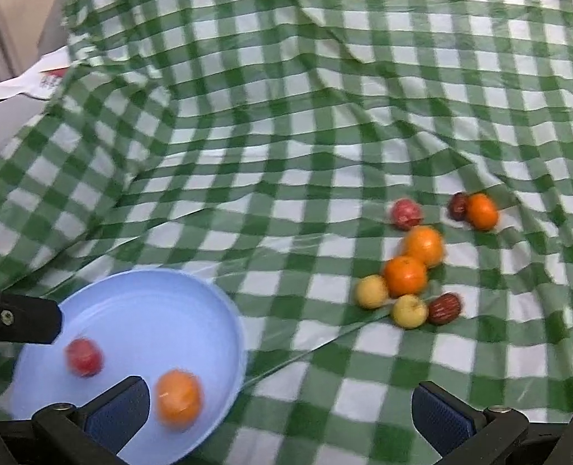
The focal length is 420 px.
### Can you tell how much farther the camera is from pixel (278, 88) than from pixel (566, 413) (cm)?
34.3 cm

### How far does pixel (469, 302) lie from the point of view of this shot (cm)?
32.5 cm

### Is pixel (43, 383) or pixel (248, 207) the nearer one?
Pixel (43, 383)

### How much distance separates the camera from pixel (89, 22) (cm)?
59.2 cm

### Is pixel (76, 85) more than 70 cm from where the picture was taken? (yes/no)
No

